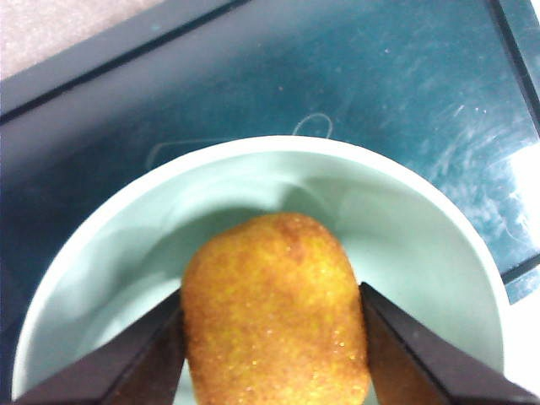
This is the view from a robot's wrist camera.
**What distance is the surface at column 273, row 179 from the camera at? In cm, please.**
13.2

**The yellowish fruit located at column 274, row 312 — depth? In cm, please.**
9.5

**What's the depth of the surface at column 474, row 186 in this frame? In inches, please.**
6.2

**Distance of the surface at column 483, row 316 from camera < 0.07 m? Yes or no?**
no

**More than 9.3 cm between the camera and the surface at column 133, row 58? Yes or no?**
yes

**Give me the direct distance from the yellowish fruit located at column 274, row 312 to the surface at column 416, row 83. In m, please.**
0.108

